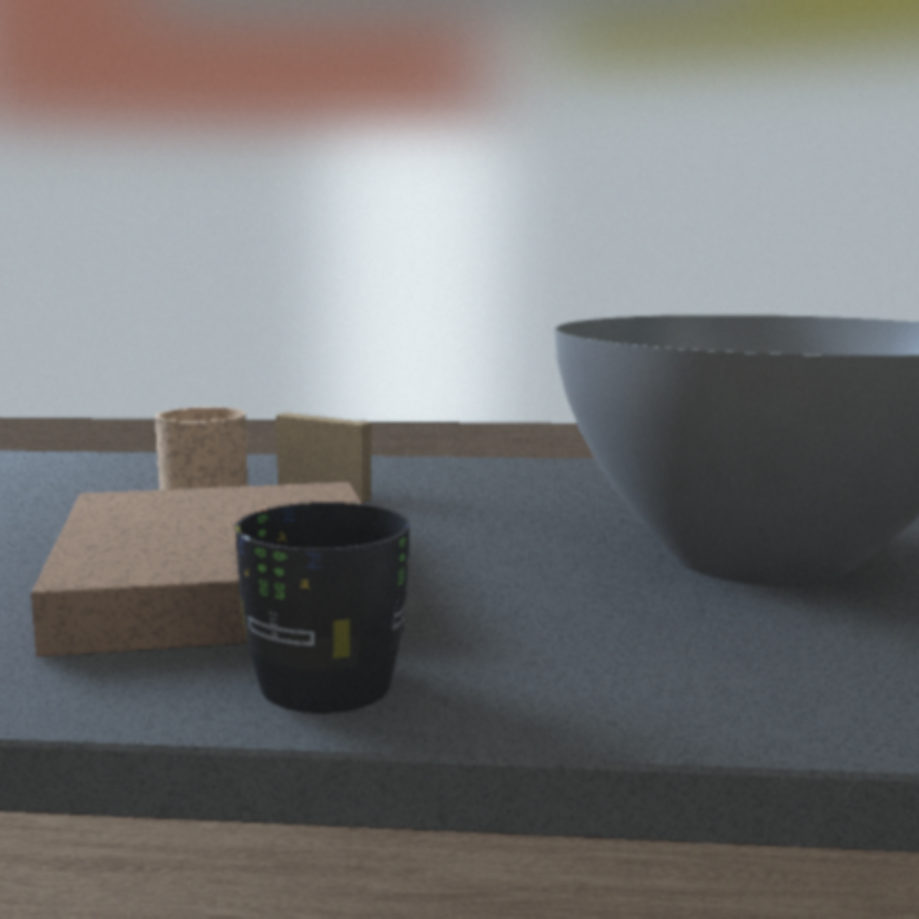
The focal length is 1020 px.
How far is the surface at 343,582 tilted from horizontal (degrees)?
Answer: 88
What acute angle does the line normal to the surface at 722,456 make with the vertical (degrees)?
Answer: 66
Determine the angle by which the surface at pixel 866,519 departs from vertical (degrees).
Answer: 35
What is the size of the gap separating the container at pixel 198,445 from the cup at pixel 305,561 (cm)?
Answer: 24.3
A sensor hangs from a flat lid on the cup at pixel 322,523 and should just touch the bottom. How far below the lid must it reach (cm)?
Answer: 6.6
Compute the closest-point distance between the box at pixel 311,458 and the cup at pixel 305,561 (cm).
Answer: 25.5
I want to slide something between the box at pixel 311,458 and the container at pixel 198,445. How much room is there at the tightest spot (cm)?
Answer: 3.1
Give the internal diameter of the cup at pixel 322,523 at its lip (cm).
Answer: 6.6
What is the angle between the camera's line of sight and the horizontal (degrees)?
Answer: 12
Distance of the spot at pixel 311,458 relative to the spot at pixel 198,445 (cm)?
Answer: 9.0
